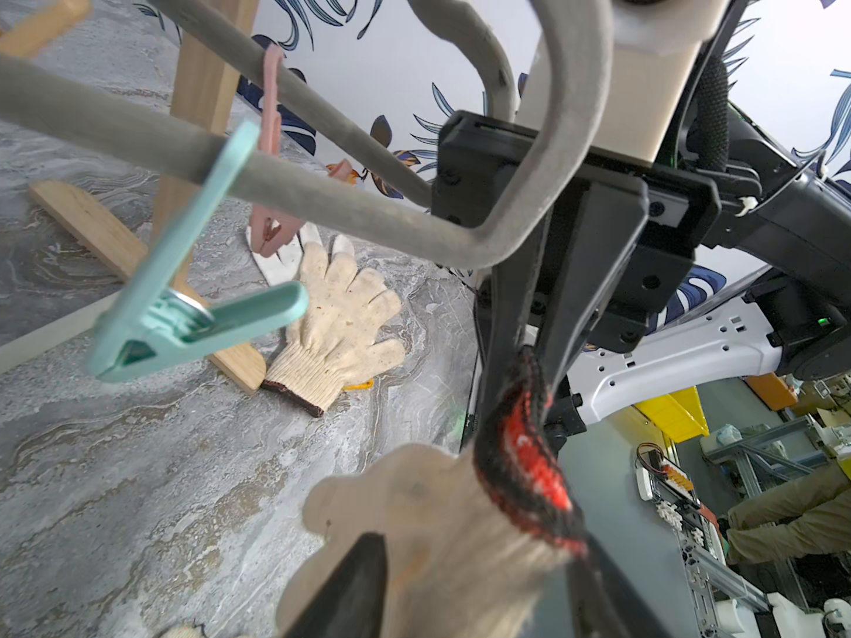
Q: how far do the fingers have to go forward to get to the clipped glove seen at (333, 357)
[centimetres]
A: 29.3cm
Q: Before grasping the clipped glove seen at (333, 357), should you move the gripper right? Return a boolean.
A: false
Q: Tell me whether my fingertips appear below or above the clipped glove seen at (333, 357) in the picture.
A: below
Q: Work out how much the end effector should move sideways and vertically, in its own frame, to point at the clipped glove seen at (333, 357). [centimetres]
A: left: 15.3cm, down: 11.9cm
